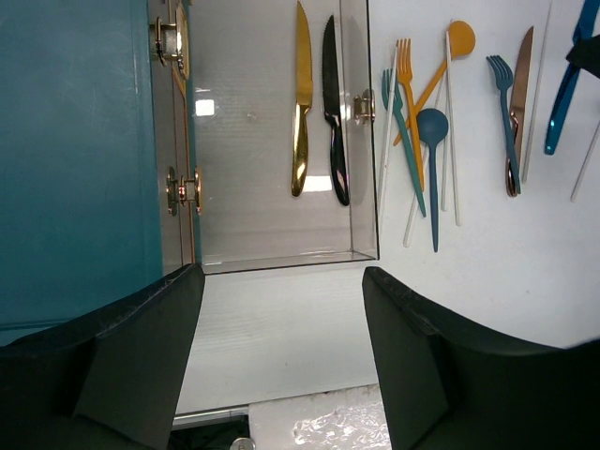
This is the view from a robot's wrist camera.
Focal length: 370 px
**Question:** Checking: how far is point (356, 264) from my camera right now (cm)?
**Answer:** 44.2 centimeters

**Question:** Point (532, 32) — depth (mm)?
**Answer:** 460 millimeters

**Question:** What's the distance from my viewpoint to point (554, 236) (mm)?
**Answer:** 487 millimeters

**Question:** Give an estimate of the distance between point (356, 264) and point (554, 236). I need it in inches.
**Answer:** 11.0 inches

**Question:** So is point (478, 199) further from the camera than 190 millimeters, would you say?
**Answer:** Yes

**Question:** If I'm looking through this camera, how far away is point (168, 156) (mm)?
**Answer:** 216 millimeters

